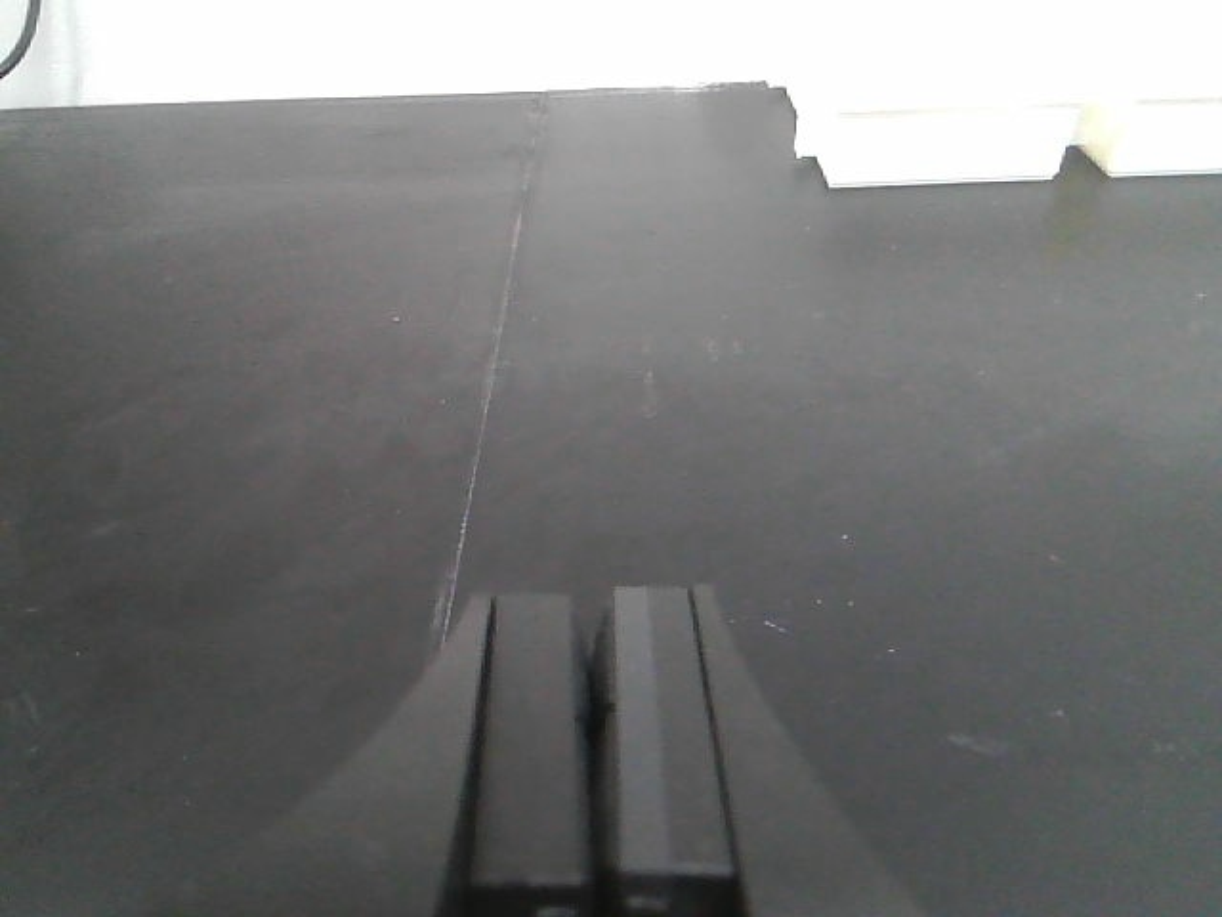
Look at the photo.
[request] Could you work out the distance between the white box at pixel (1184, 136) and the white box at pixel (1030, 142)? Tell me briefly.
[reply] That's roughly 8.4 centimeters.
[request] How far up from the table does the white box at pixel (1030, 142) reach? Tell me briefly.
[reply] Its top is 4.2 centimeters up.
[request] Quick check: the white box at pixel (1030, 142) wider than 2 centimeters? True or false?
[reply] true
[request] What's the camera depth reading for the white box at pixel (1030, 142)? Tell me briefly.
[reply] It's roughly 53.0 centimeters from the lens.
